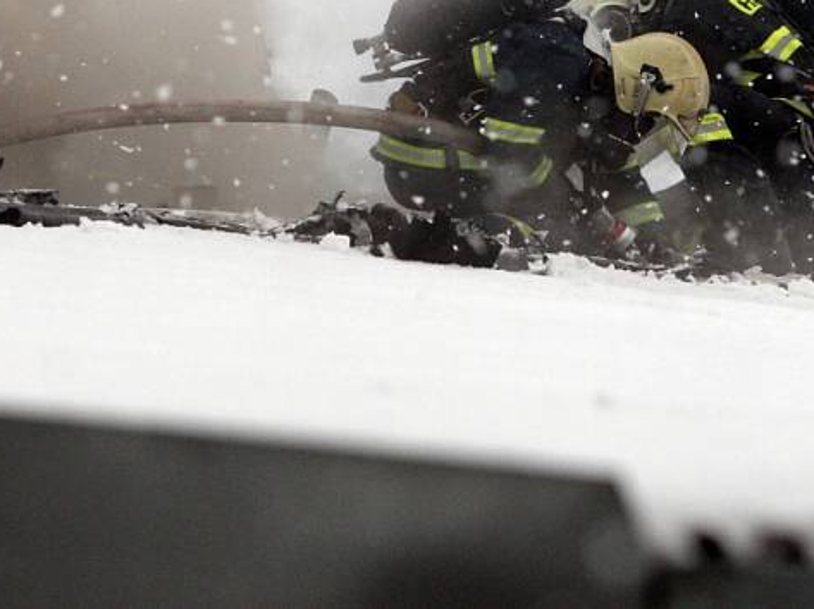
**how wide the firefighter crouching at pixel (534, 110) is? Round it. Tell me briefly.**
0.7 m, roughly.

**Find the true width of the yellow helmet at pixel (659, 78). Round it. Tell me briefly.**
Just about 0.2 m.

**distance from the firefighter crouching at pixel (534, 110) to the yellow helmet at pixel (659, 78)? Round it. Answer in a sentence.**
My estimate is 0.3 m.

**Give an estimate of the distance between the breathing apparatus cylinder at pixel (482, 0) and the firefighter at pixel (749, 102). Round it. Answer in a sentence.**
They're about 0.8 m apart.

